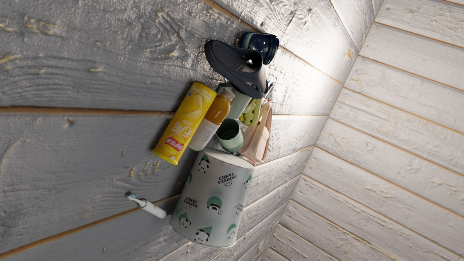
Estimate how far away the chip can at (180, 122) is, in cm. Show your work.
Edges: (208, 86), (163, 159)
Physical span across the view ≈ 21.9 cm
Span in pixels = √((208 - 163)² + (159 - 86)²) = 86 px
Focal length ≈ 330 px
Distance from the camera = focal length × physical span / span in pixels = 330 × 21.9 / 86 = 84.0 cm
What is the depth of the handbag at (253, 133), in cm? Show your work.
Edges: (268, 102), (252, 163)
Physical span across the view ≈ 24.8 cm
Span in pixels = √((268 - 252)² + (163 - 102)²) = 63 px
Distance from the camera = focal length × physical span / span in pixels = 330 × 24.8 / 63 = 129.9 cm
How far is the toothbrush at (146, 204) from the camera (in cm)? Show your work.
Edges: (127, 195), (165, 216)
Physical span across the view ≈ 12.0 cm
Span in pixels = √((165 - 127)² + (216 - 195)²) = 43 px
Distance from the camera = focal length × physical span / span in pixels = 330 × 12.0 / 43 = 92.1 cm
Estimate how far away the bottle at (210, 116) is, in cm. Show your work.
Edges: (230, 90), (194, 150)
Physical span across the view ≈ 19.1 cm
Span in pixels = √((230 - 194)² + (150 - 90)²) = 70 px
Distance from the camera = focal length × physical span / span in pixels = 330 × 19.1 / 70 = 90.0 cm
